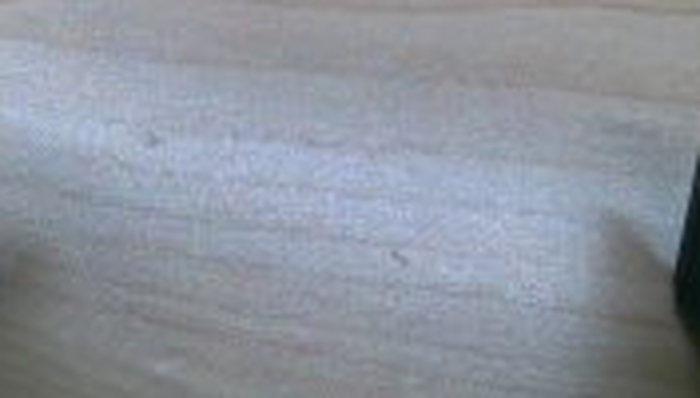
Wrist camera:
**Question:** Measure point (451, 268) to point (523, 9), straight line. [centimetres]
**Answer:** 4.0

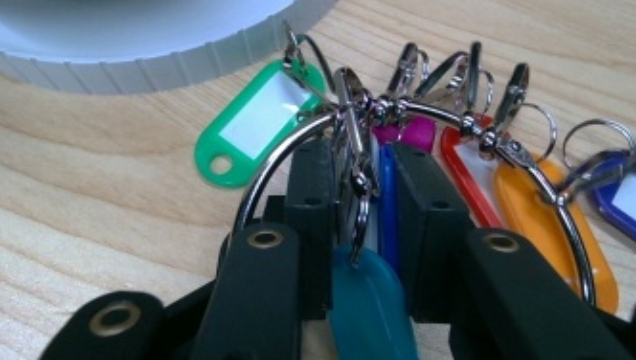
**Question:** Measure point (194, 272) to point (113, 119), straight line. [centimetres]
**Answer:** 5.5

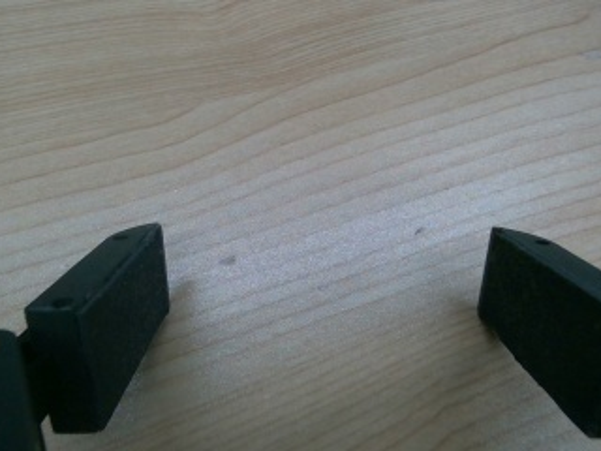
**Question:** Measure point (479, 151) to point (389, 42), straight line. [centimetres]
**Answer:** 6.6

